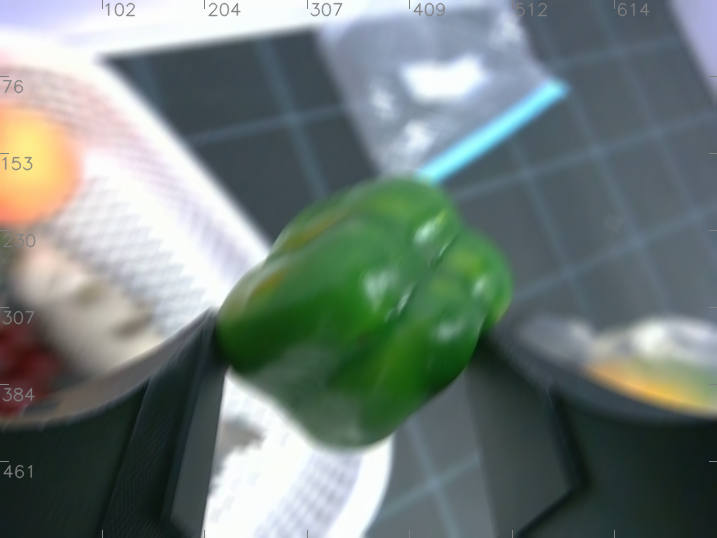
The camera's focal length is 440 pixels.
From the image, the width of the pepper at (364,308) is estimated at 74 millimetres.
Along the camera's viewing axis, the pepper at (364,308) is 96 millimetres out.
